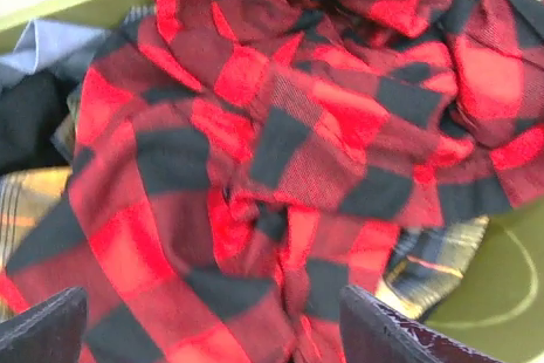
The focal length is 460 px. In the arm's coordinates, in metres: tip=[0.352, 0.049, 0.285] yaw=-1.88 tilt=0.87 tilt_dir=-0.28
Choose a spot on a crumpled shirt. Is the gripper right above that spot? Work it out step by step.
Crumpled shirt: at (279, 158)
Going straight down, the gripper lands at: (225, 275)
Error right in the picture ~ 0.027 m
Error up in the picture ~ 0.060 m
Picture right, in the arm's axes = (cos(yaw), sin(yaw)) = (cos(-1.88), sin(-1.88)) = (-0.304, -0.953)
Picture up, in the arm's axes = (-sin(yaw), cos(yaw)) = (0.953, -0.304)
Move = error right * picture right + error up * picture up = 0.027 * (-0.304, -0.953) + 0.060 * (0.953, -0.304) = (0.049, -0.044) m
Goal = tip + move = (0.352, 0.049) + (0.049, -0.044) = (0.401, 0.005) m
Length of the move = sqrt(0.049**2 + (-0.044)**2) = 0.066 m
Lined up (within 0.02 m)? 0.066 >= 0.02, so no
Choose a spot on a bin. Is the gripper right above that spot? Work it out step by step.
Bin: at (512, 275)
Going straight down, the gripper lands at: (225, 275)
Error right in the picture ~ 0.191 m
Error up in the picture ~ -0.006 m
Picture right, in the arm's axes = (cos(yaw), sin(yaw)) = (cos(-1.88), sin(-1.88)) = (-0.304, -0.953)
Picture up, in the arm's axes = (-sin(yaw), cos(yaw)) = (0.953, -0.304)
Move = error right * picture right + error up * picture up = 0.191 * (-0.304, -0.953) + (-0.006) * (0.953, -0.304) = (-0.064, -0.180) m
Goal = tip + move = (0.352, 0.049) + (-0.064, -0.180) = (0.288, -0.131) m
Length of the move = sqrt((-0.064)**2 + (-0.180)**2) = 0.191 m
Lined up (within 0.02 m)? 0.191 >= 0.02, so no
